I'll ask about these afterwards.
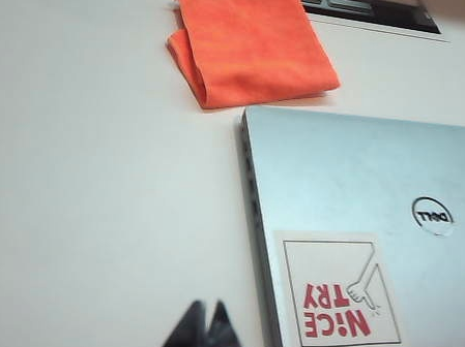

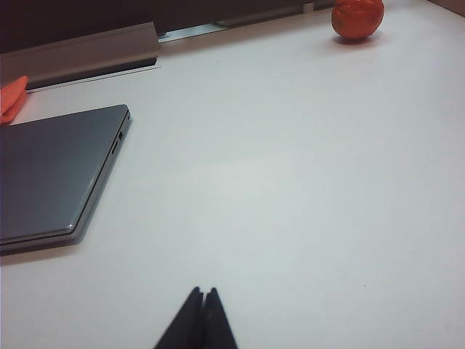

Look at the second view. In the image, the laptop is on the left.
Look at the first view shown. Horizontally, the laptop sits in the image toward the right.
